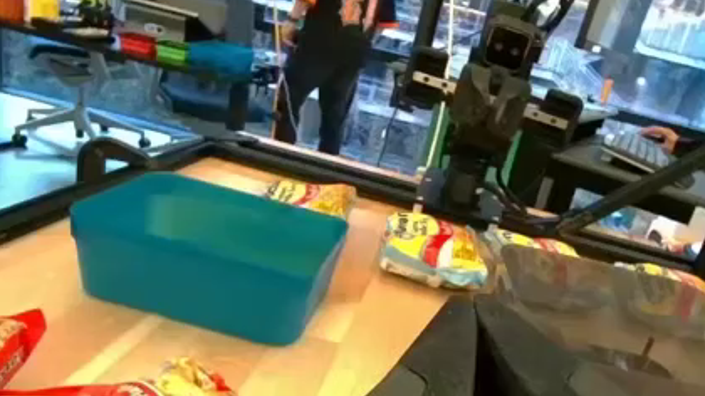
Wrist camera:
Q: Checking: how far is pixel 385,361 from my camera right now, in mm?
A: 412 millimetres.
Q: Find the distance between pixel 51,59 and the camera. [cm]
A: 325 centimetres.
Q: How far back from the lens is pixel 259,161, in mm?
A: 815 millimetres.
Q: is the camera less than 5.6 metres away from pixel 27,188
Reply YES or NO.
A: YES.
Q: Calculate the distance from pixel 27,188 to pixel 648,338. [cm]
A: 309 centimetres.
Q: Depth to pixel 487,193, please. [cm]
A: 79 centimetres.
